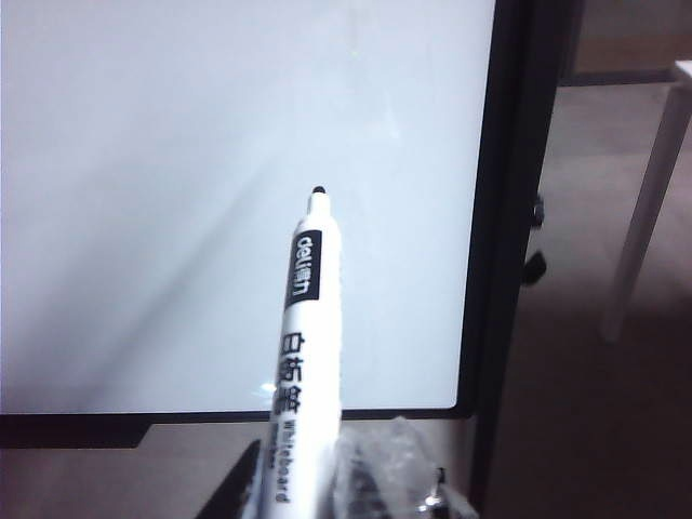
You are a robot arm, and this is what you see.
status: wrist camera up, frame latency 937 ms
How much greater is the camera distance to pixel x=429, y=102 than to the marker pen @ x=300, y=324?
~18.8 centimeters
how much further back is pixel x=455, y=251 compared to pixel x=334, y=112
~6.9 centimeters
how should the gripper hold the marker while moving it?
Firmly by the barrel, tip kept clear
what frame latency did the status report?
The reported frame latency is 937 ms.
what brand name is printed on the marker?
deli, in white on black
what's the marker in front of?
The marker is in front of a white panel with a black frame.
